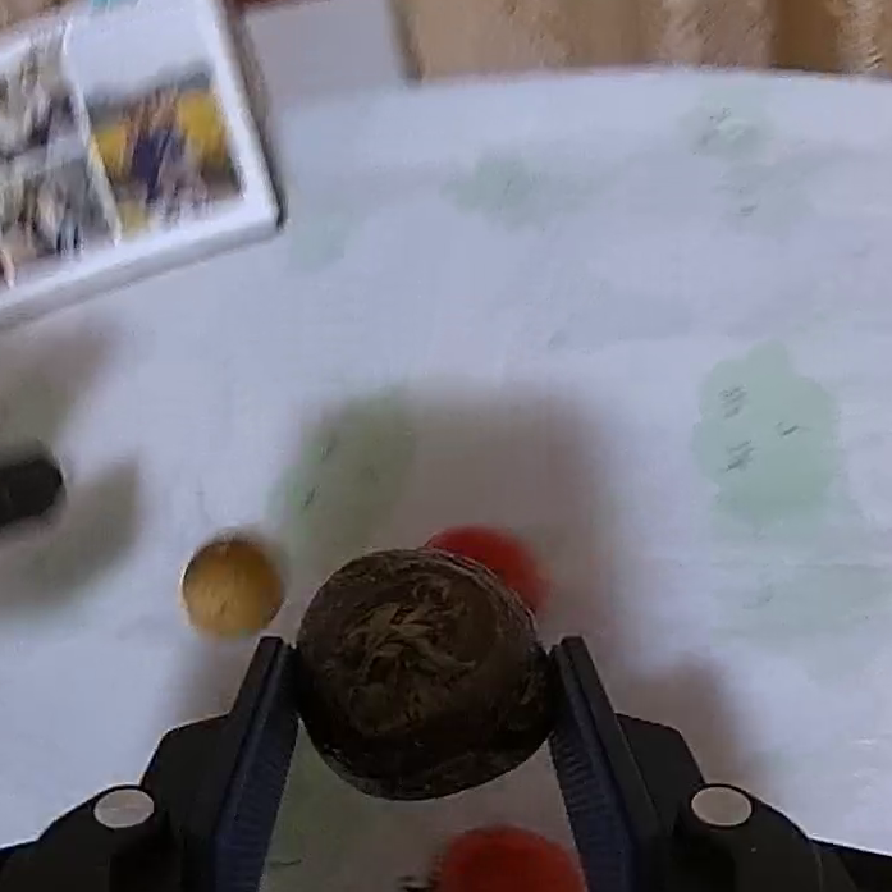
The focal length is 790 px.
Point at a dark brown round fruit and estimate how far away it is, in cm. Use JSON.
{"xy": [416, 673], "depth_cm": 10.9}
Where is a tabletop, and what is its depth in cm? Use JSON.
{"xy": [870, 625], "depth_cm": 15.9}
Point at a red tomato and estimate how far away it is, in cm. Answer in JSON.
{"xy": [503, 888], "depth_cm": 12.0}
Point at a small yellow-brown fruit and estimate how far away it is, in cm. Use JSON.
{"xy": [233, 586], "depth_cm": 18.8}
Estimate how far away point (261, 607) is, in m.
0.191
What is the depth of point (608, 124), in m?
0.369
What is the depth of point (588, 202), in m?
0.322
